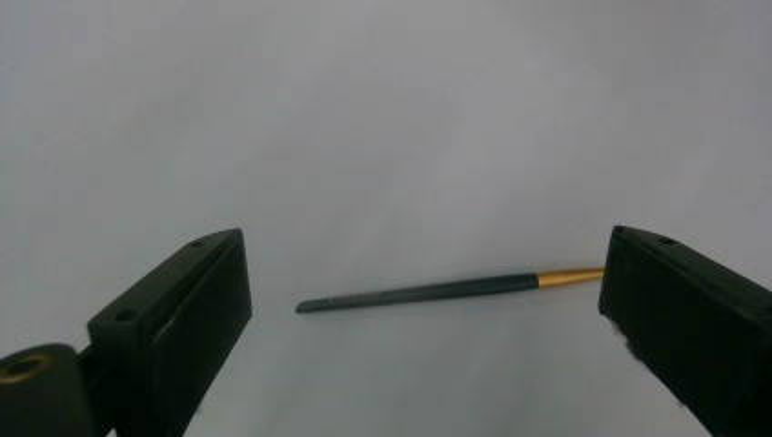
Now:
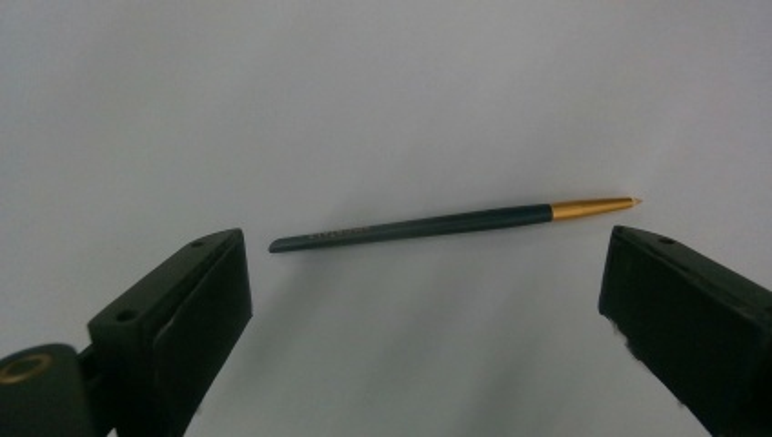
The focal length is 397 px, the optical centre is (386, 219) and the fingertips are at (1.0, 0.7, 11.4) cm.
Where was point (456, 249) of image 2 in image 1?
[456, 312]
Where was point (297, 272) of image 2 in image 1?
[318, 330]
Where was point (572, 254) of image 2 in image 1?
[558, 315]
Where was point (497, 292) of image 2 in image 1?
[493, 351]
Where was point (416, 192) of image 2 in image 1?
[420, 262]
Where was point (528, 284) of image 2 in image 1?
[520, 345]
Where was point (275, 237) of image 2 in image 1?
[301, 299]
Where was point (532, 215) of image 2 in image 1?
[521, 283]
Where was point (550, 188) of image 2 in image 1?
[538, 260]
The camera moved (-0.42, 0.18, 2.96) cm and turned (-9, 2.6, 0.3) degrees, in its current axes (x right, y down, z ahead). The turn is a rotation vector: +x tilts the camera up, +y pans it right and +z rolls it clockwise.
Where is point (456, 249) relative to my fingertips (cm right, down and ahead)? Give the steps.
Same point in image 1: (456, 312)
Lens distortion: small
Corrected for the turn = (456, 312) rotated by (9, -2.6, -0.3) degrees = (436, 247)
Disparity in x = 436 − 456 = -20 px
Pixels from centre = 436 − 386 = 50 px
Depth = (focal length × move right − pixels from centre × move ahead) / disparity = (397 × (-0.42) − 50 × 2.96) / (-20) = (-166.74 − 148) / (-20) = -314.74 / (-20) = 15.7 cm
Right of the camera = (x − centre x) × depth / focal length = (456 − 386) × 15.7 / 397 = 2.8 cm
Down from the camera = (y − centre y) × depth / focal length = (249 − 219) × 15.7 / 397 = 1.2 cm
From the fingertips = (right, down, depth) − fingertips = (2.8, 1.2, 15.7) − (1.0, 0.7, 11.4) = (1.8, 0.5, 4.3) cm
Would the fingertips close on that exact spot? no
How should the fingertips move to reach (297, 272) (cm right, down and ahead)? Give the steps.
Same point in image 1: (318, 330)
Lens distortion: small
Corrected for the turn = (318, 330) rotated by (9, -2.6, -0.3) degrees = (302, 266)
Disparity in y = 266 − 272 = -6 px, too small to triangulate
Estimated depth ≈ 15.3 cm
Right of the camera = (x − centre x) × depth / focal length = (297 − 386) × 15.3 / 397 = -3.4 cm
Down from the camera = (y − centre y) × depth / focal length = (272 − 219) × 15.3 / 397 = 2.0 cm
From the fingertips = (right, down, depth) − fingertips = (-3.4, 2.0, 15.3) − (1.0, 0.7, 11.4) = (-4.4, 1.3, 3.9) cm
Would the fingertips close on that exact spot? no
